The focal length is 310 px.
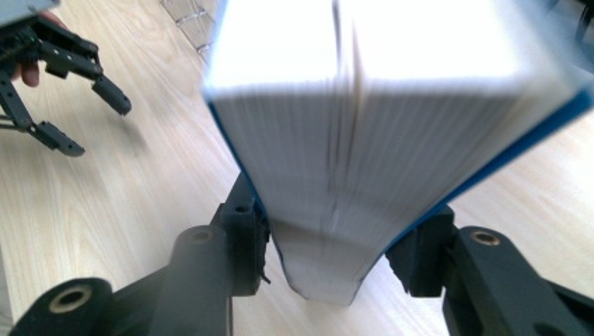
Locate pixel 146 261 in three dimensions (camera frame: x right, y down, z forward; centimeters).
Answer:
(-13.7, 8.5, 27.6)

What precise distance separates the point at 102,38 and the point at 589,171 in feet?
1.998

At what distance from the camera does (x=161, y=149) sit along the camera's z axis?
1.101 feet

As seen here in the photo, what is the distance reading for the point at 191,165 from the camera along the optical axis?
32.1 centimetres

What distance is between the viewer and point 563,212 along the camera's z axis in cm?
25.6

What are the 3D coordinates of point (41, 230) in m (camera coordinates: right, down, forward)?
(-0.256, 0.063, 0.303)

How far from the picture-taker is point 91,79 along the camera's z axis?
30.3 cm

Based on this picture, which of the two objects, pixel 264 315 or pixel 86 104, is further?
pixel 86 104

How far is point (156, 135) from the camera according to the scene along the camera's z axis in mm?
346

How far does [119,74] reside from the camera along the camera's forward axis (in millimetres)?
403

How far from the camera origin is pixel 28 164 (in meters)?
0.346

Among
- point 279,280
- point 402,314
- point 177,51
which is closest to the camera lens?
point 402,314

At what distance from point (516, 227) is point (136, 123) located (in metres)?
0.401

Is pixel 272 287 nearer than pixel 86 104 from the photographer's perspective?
Yes

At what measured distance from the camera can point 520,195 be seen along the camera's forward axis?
0.267 metres

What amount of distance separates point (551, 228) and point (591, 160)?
8.5 cm

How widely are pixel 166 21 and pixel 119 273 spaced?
361mm
